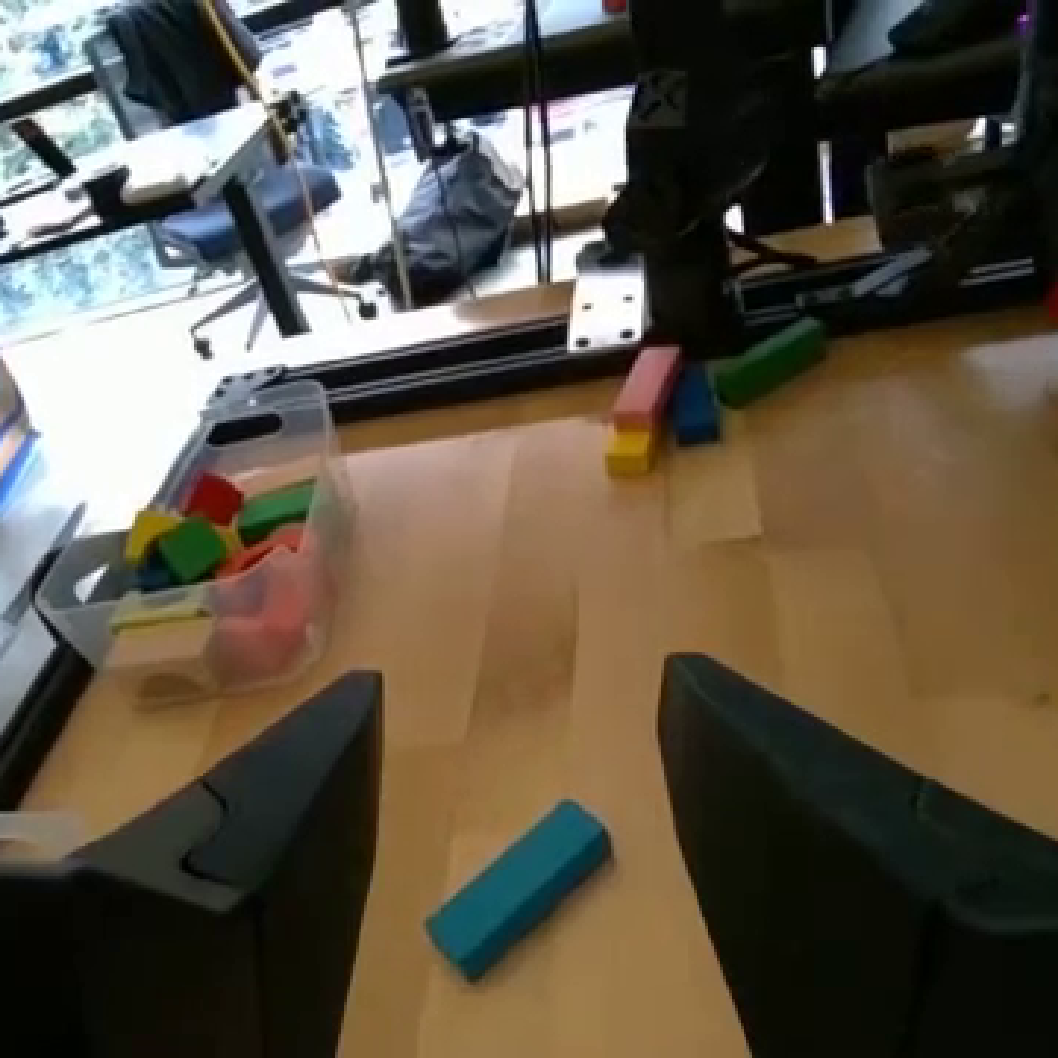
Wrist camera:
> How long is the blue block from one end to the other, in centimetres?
approximately 7.8 centimeters
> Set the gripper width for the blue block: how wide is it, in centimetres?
approximately 2.9 centimeters
